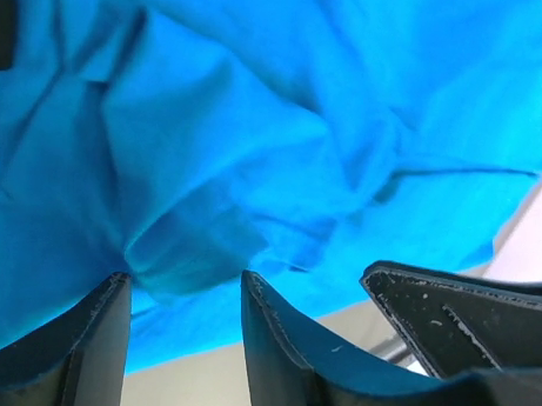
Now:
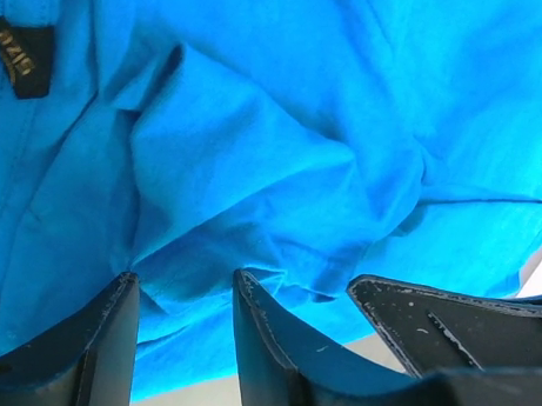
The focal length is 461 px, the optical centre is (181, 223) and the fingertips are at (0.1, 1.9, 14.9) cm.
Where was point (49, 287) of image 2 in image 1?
[26, 265]
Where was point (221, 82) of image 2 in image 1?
[193, 51]
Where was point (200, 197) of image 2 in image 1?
[177, 170]
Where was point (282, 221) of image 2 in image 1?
[260, 196]
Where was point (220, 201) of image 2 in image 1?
[197, 175]
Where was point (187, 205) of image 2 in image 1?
[164, 178]
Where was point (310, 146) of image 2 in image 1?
[285, 117]
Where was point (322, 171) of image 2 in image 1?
[298, 142]
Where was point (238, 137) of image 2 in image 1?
[212, 107]
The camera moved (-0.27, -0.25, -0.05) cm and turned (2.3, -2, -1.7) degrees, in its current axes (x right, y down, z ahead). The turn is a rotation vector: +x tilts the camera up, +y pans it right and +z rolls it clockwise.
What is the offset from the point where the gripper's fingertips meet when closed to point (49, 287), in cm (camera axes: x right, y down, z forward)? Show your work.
In image 1: (26, 265)
Lens distortion: small
Without the rotation = (26, 265) rotated by (-2.3, 2, 1.7) degrees = (42, 279)
Disparity in y = 279 - 287 = -8 px, too small to triangulate
Depth ≈ 14.1 cm
Right of the camera = (x - centre x) * depth / focal length = (49 - 181) * 14.1 / 461 = -4.0 cm
Down from the camera = (y - centre y) * depth / focal length = (287 - 223) * 14.1 / 461 = 2.0 cm
From the fingertips = (right, down, depth) - fingertips = (-4.0, 2.0, 14.1) - (0.1, 1.9, 14.9) = (-4.1, 0.1, -0.8) cm
Between the fingers? maybe
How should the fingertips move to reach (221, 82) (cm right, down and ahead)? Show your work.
In image 1: (193, 51)
Lens distortion: small
Without the rotation = (193, 51) rotated by (-2.3, 2, 1.7) degrees = (214, 72)
Disparity in y = 72 - 82 = -10 px
Pixels from centre = 72 - 223 = -151 px
Depth = (focal length * move down - pixels from centre * move ahead) / disparity = (461 * (-0.25) - (-151) * (-0.05)) / (-10) = (-115.25 - 7.55) / (-10) = -122.8 / (-10) = 12.3 cm
Right of the camera = (x - centre x) * depth / focal length = (221 - 181) * 12.3 / 461 = 1.1 cm
Down from the camera = (y - centre y) * depth / focal length = (82 - 223) * 12.3 / 461 = -3.8 cm
From the fingertips = (right, down, depth) - fingertips = (1.1, -3.8, 12.3) - (0.1, 1.9, 14.9) = (1.0, -5.7, -2.6) cm
Between the fingers? no
